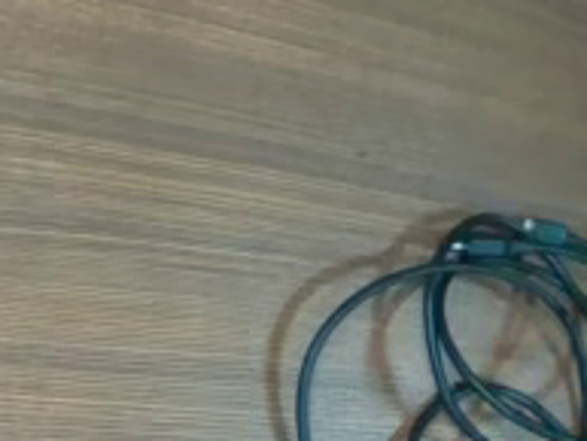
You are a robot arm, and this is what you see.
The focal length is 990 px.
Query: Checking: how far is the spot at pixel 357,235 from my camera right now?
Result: 0.494 m
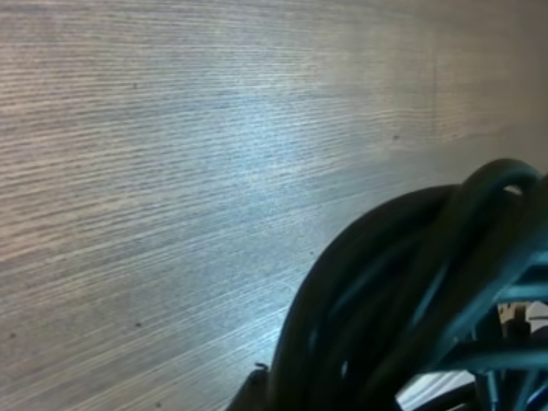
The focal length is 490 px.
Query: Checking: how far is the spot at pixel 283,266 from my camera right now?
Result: 0.326 m
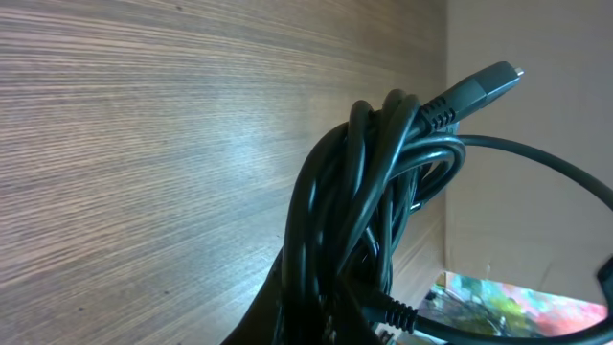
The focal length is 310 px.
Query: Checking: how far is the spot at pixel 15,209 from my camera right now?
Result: 0.178 m
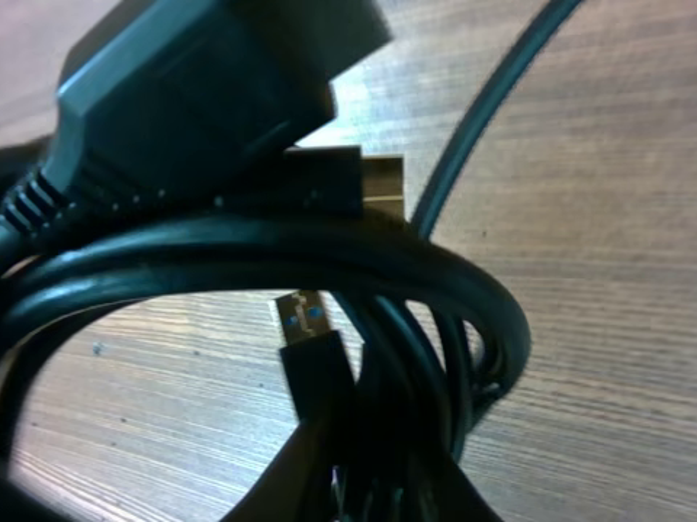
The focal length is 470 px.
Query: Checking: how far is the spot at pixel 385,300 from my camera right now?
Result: 0.077 m
